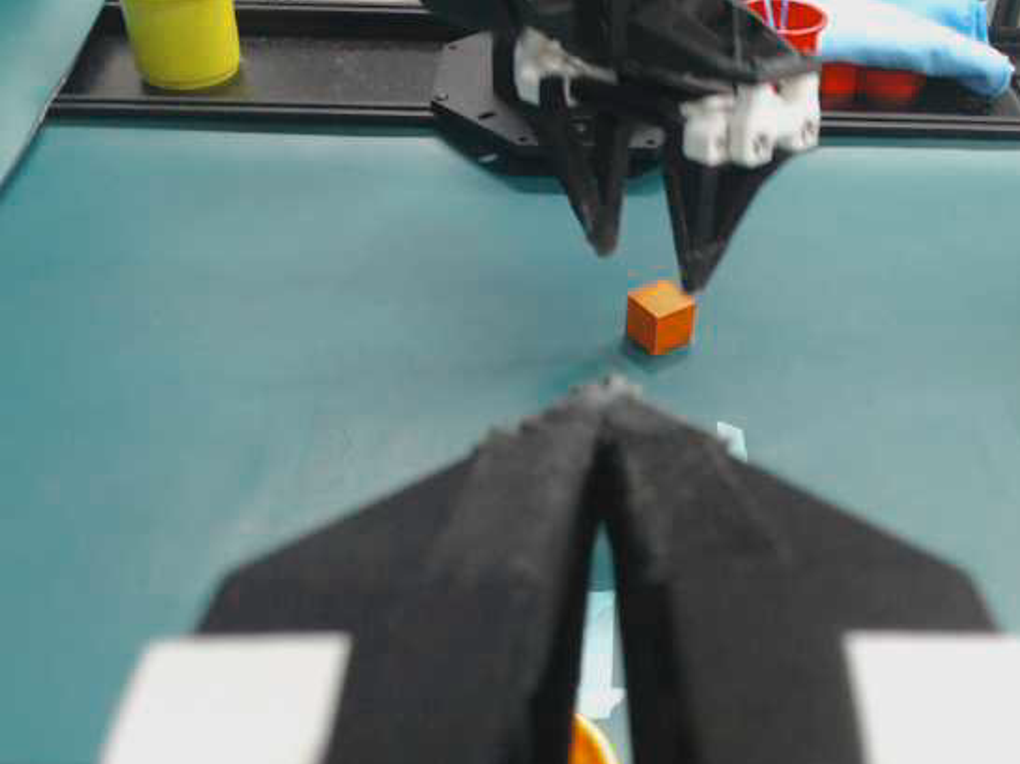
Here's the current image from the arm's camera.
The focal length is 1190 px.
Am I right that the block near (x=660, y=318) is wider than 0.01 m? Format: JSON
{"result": true}
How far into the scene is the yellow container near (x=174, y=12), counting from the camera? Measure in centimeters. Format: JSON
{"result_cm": 71.6}
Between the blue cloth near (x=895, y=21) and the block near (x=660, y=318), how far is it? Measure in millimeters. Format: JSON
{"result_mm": 343}
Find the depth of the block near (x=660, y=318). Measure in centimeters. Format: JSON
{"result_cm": 53.7}
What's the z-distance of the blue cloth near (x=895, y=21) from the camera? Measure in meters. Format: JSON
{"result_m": 0.759}
